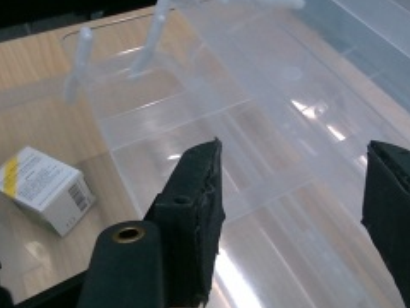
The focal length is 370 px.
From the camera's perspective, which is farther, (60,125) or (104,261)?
(60,125)

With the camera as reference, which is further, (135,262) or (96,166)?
(96,166)

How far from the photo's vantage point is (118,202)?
14.31 inches

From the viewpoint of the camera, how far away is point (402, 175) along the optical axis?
0.079m

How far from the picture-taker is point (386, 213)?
84 mm

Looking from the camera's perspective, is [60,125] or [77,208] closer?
[77,208]

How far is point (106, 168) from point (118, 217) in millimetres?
61

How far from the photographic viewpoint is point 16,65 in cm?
50.4

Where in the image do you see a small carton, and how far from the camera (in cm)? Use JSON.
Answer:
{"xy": [46, 189], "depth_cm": 31.9}

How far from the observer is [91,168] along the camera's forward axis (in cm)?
39.2

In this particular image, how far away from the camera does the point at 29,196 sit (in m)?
0.317

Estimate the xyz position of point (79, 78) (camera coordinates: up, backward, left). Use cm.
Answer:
(6.2, -32.1, 10.1)

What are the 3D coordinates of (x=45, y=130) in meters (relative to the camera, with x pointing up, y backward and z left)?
(0.025, -0.429, 0.169)

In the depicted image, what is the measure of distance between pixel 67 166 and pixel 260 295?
0.628 ft

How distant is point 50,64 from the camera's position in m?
0.503

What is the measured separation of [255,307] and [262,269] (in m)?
0.031

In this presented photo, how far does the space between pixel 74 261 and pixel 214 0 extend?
24.2 centimetres

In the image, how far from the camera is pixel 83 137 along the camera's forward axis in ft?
1.374
